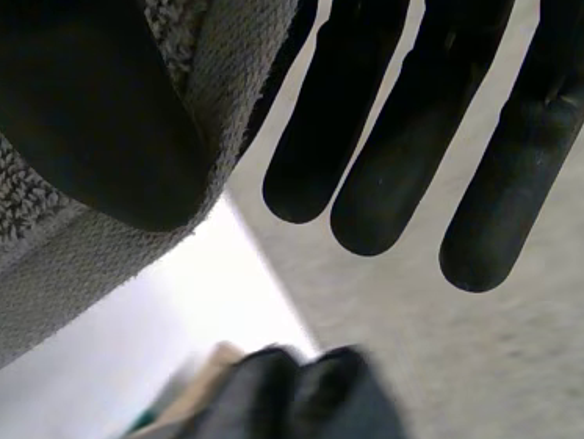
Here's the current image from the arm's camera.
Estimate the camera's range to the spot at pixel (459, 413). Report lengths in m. It's about 0.718 metres away.
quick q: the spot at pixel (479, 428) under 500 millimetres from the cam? no
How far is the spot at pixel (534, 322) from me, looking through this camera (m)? Close to 0.664 metres.
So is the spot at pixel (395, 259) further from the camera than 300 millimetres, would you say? yes
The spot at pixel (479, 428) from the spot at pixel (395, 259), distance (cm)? Around 23.1 centimetres, point to point.
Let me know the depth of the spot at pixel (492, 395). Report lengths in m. About 0.700 metres from the camera.
